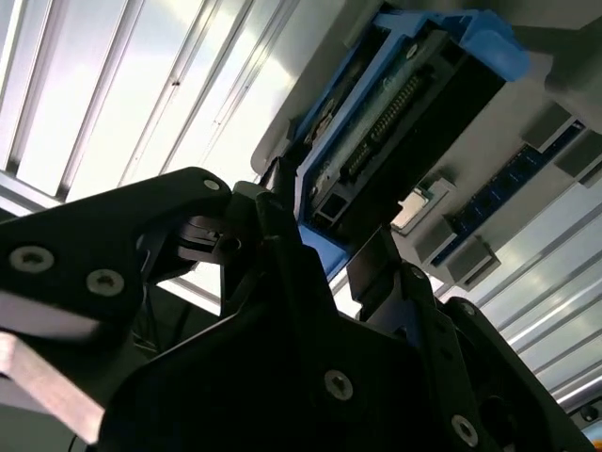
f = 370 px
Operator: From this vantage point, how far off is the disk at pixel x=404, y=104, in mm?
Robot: Looks like 107 mm.
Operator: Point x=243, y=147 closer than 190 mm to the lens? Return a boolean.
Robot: False
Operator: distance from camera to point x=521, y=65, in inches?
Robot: I'd estimate 3.5 in.
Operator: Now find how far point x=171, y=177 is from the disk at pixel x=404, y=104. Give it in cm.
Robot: They're about 6.9 cm apart.
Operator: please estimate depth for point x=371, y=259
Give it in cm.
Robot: It's 13.3 cm away.
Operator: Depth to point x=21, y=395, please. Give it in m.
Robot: Depth: 0.070 m.
